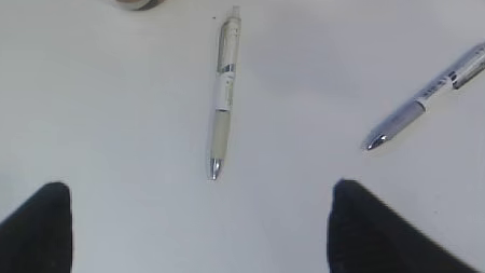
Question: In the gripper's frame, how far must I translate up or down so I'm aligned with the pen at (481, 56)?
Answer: 63 millimeters down

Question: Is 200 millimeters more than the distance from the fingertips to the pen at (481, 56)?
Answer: no

